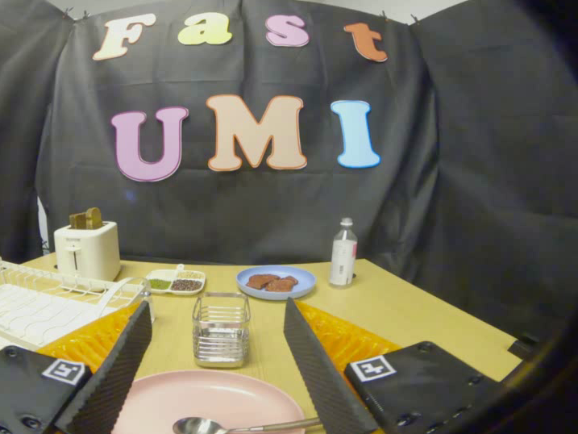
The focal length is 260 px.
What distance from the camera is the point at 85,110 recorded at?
2.401 ft

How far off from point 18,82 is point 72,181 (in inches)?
24.19

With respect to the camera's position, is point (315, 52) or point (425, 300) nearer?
point (425, 300)

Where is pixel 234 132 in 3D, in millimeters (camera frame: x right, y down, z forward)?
(-192, -358, 916)

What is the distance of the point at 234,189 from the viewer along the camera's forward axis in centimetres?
94.8

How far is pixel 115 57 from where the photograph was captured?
739 millimetres

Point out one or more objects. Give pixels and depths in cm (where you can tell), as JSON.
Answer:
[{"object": "wooden table", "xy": [410, 306], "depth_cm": 53.0}, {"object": "metal spoon", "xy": [215, 431]}, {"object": "white toaster", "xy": [89, 248], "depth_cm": 43.9}, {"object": "white dish rack", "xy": [22, 301], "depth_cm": 29.9}, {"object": "blue plate", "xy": [276, 281], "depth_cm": 66.5}, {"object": "small wire basket", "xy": [222, 328]}]

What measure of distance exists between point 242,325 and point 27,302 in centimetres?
45.5

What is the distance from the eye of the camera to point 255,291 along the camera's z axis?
578 mm

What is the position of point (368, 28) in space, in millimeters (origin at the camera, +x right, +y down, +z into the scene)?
(499, -1058, 964)

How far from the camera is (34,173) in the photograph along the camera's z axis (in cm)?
69.6

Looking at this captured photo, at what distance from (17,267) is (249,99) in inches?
38.70

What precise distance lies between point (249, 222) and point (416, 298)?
656mm

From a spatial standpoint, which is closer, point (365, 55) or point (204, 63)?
point (204, 63)

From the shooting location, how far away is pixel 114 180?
0.824 metres

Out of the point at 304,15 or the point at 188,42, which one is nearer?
the point at 188,42

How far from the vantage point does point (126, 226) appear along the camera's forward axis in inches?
33.95

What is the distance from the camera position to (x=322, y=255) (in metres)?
1.019
